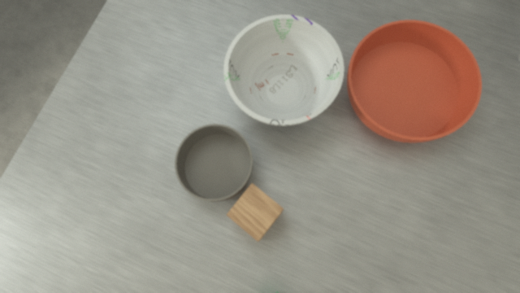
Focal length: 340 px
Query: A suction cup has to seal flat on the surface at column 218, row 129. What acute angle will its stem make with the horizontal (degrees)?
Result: 5
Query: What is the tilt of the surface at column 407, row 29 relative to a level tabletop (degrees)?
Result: 81
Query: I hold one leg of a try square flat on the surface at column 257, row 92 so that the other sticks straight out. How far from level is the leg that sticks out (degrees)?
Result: 43
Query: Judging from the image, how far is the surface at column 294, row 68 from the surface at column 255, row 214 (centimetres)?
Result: 17.2
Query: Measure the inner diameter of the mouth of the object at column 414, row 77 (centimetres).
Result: 12.9
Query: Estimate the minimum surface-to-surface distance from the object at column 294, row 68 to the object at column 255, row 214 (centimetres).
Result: 5.9
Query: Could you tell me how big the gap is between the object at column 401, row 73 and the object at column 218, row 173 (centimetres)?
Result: 11.7
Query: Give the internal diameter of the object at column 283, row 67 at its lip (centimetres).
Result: 11.0
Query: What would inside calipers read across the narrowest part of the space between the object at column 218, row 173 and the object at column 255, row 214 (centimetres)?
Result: 0.6
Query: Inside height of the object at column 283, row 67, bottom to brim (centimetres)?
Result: 5.5
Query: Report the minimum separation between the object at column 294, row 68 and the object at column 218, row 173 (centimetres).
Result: 2.2
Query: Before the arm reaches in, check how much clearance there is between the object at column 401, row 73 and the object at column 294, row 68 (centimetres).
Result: 1.6
